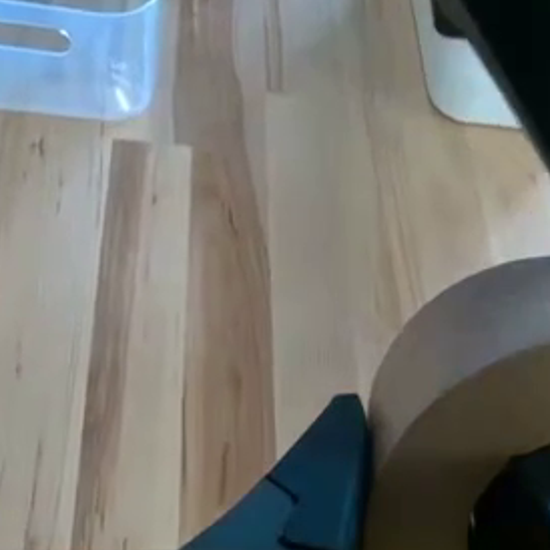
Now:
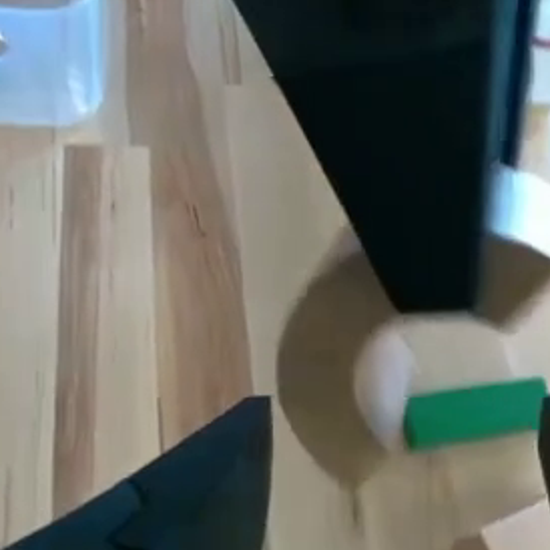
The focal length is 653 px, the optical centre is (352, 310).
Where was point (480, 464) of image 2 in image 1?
hidden
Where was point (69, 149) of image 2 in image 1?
[116, 143]
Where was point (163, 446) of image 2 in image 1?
[185, 426]
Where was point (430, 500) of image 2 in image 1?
hidden
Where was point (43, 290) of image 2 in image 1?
[83, 271]
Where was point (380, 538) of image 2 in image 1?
hidden
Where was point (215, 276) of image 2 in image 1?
[245, 271]
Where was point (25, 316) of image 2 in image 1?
[65, 294]
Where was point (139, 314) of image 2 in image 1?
[171, 301]
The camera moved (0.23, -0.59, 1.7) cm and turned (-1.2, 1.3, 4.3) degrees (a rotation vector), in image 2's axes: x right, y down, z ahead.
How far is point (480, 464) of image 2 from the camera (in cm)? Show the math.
Same point in image 1: hidden, so can't triangulate
Depth: about 31.9 cm
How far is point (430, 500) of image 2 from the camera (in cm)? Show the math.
Same point in image 1: hidden, so can't triangulate
Depth: about 30.5 cm
